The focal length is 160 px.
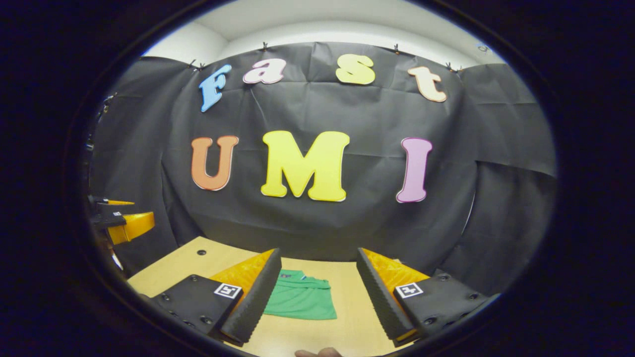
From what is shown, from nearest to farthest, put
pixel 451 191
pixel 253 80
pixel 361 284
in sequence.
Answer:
pixel 361 284, pixel 451 191, pixel 253 80

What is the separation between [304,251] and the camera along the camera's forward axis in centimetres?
68.9

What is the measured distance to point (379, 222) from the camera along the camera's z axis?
2.089ft

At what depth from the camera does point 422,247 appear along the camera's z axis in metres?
0.629

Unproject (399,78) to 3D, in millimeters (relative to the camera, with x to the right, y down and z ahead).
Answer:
(436, -643, 590)

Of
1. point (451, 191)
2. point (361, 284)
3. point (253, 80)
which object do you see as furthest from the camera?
point (253, 80)

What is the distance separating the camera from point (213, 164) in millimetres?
663

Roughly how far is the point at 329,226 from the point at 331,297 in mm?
341

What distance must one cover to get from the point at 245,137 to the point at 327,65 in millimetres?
607

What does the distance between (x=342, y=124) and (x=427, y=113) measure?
17.90 inches

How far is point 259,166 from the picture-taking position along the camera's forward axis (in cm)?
66.0

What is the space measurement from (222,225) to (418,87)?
1333mm

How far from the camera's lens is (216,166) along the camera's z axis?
26.08 inches

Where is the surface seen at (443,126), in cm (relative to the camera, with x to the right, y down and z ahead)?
(63.1, -32.4, 56.0)

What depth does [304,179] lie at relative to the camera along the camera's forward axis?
647 millimetres

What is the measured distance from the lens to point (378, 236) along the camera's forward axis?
0.650 meters

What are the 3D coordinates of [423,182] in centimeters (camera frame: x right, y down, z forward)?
(46.4, -0.3, 59.1)

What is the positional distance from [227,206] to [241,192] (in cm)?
11.9

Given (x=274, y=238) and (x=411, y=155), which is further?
(x=274, y=238)

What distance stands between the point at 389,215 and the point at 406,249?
260 millimetres

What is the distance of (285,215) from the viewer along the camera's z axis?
65.7 centimetres

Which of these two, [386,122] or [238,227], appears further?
[238,227]

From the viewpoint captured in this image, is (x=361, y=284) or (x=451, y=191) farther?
(x=451, y=191)
